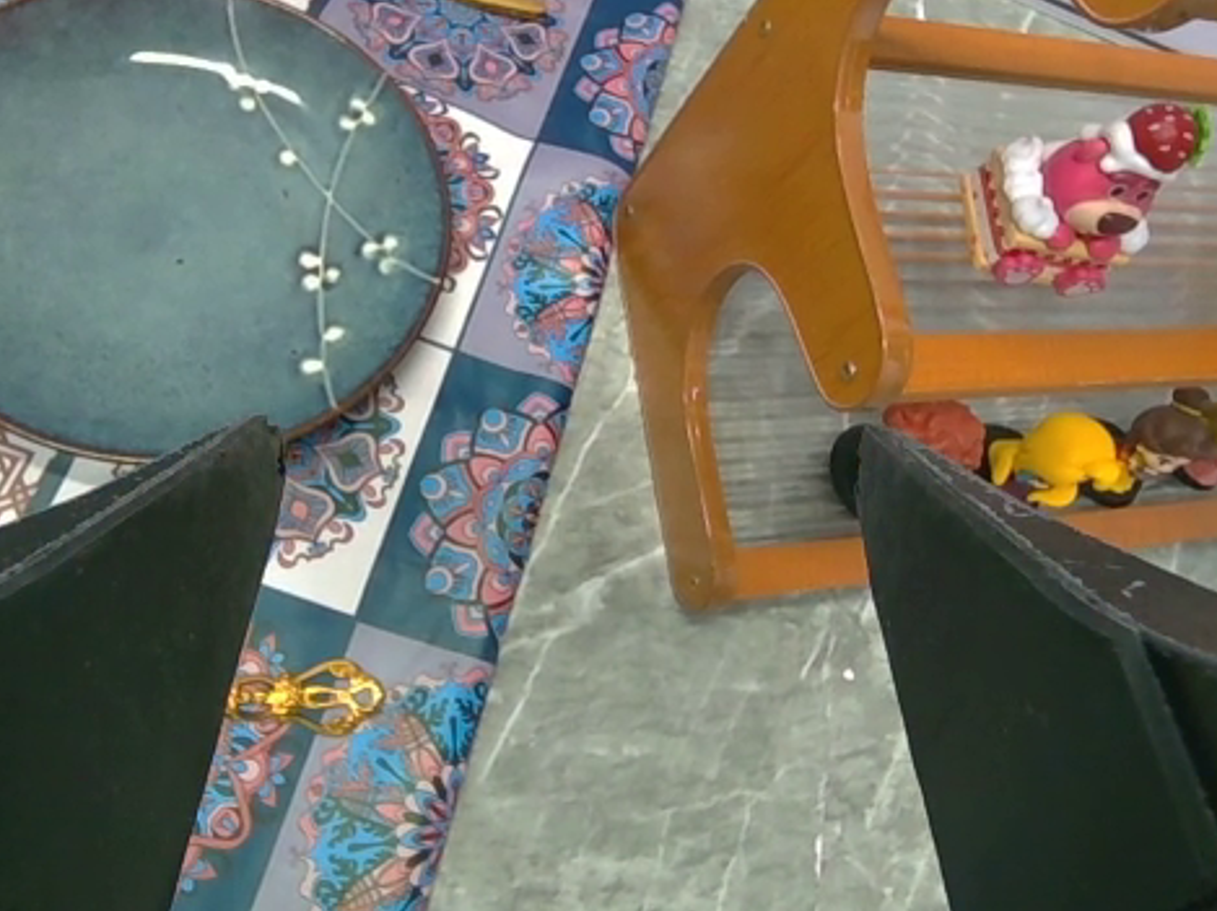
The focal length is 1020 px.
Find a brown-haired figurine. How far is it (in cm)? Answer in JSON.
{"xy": [1168, 437], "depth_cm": 46.1}
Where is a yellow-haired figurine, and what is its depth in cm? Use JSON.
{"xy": [1070, 450], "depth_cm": 43.2}
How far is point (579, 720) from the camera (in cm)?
39.3
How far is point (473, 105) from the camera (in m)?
0.48
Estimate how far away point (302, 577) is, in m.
0.38
